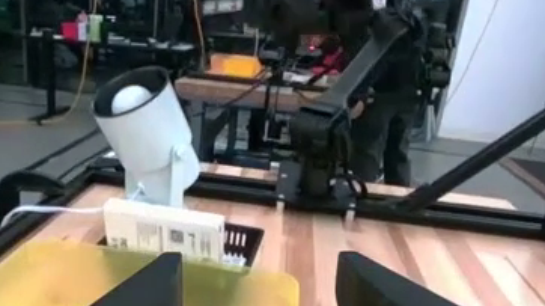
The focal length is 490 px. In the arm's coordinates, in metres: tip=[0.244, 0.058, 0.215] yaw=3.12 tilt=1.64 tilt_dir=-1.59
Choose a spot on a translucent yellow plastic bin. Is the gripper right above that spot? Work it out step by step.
Translucent yellow plastic bin: at (57, 275)
Spot straight below the gripper: below the picture
Error right in the picture ≈ -0.156 m
Error up in the picture ≈ 0.332 m
Picture right, in the arm's axes = (cos(yaw), sin(yaw)) = (cos(3.12), sin(3.12)) = (-1.000, 0.022)
Picture up, in the arm's axes = (-sin(yaw), cos(yaw)) = (-0.022, -1.000)
Move = error right * picture right + error up * picture up = -0.156 * (-1.000, 0.022) + 0.332 * (-0.022, -1.000) = (0.149, -0.335) m
Goal = tip + move = (0.244, 0.058) + (0.149, -0.335) = (0.393, -0.277) m
Distance to move = sqrt(0.149^2 + (-0.335)^2) = 0.367 m
Lined up (within 0.02 m)? 0.367 >= 0.02, so no
